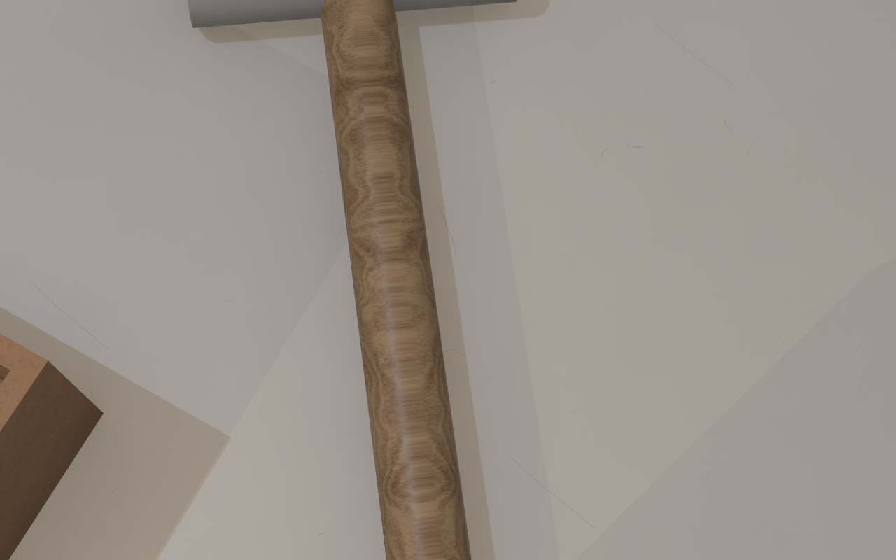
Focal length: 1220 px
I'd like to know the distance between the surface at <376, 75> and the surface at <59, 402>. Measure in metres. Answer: 0.141
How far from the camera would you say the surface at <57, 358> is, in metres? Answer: 0.379
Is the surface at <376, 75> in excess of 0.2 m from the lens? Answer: Yes
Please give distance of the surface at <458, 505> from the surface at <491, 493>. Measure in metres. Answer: 0.024
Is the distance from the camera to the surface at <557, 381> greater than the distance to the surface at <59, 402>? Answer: Yes
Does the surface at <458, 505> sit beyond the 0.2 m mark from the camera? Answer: Yes
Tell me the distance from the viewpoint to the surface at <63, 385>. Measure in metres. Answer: 0.323
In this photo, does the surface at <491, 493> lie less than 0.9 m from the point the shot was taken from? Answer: Yes
